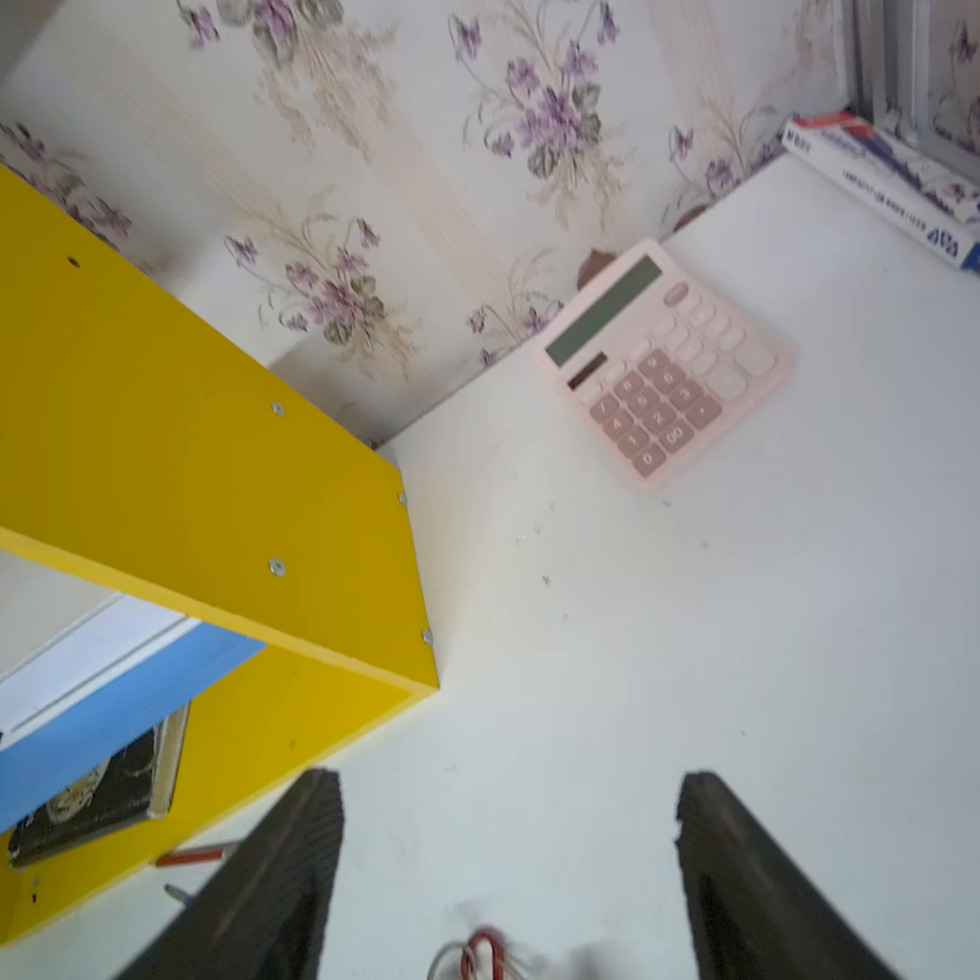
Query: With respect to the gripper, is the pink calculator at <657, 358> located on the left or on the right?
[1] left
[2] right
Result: 2
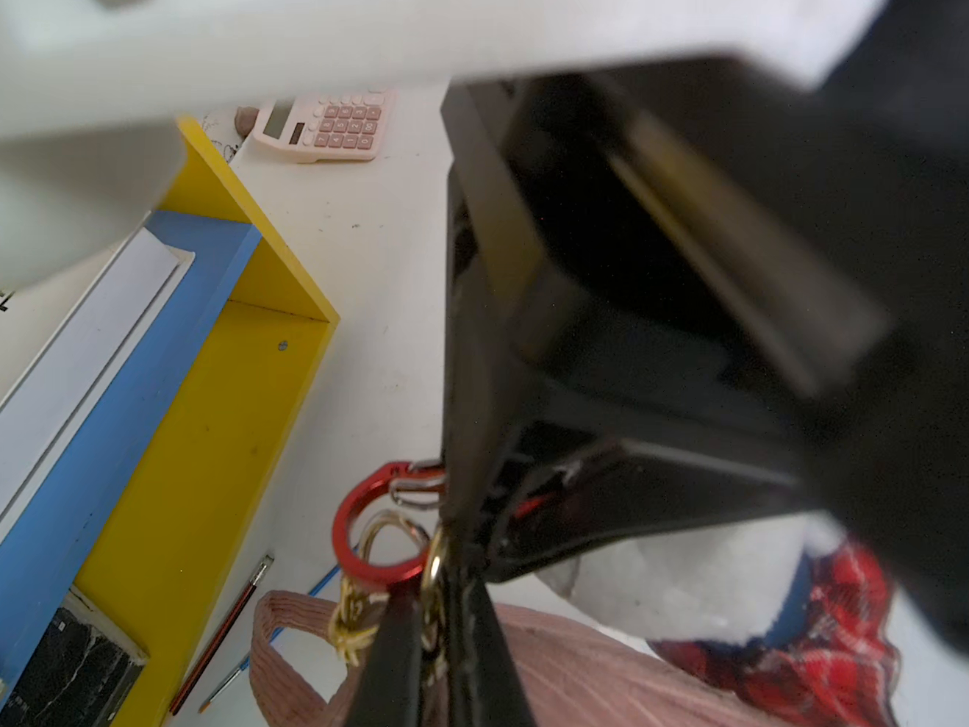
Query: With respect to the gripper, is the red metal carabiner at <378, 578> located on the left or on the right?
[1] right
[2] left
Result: 2
